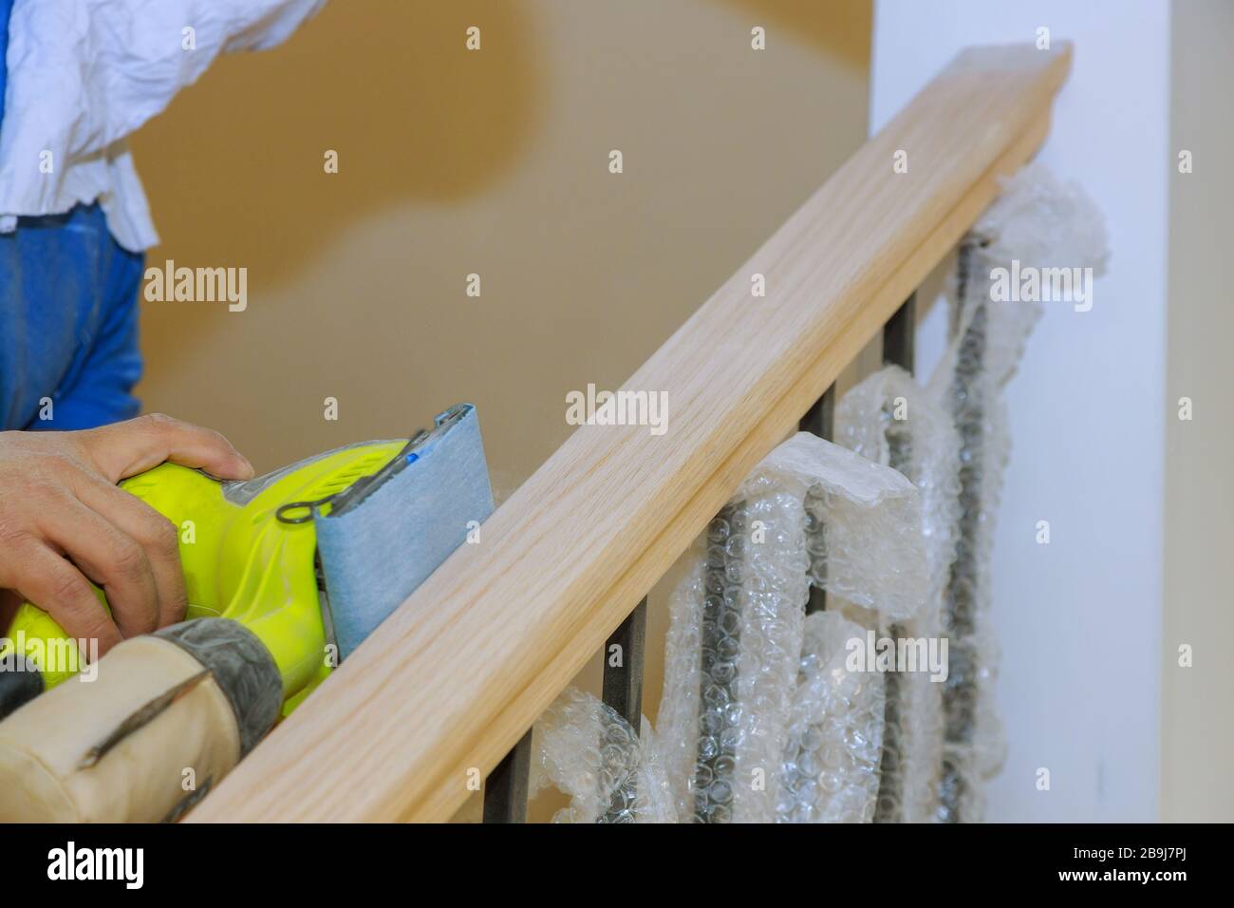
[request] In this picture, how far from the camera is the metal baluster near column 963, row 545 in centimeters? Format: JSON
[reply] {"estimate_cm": 181}
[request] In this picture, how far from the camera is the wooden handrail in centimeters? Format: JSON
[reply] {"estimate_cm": 140}
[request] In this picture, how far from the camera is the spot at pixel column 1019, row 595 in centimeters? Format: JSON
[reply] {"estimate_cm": 182}
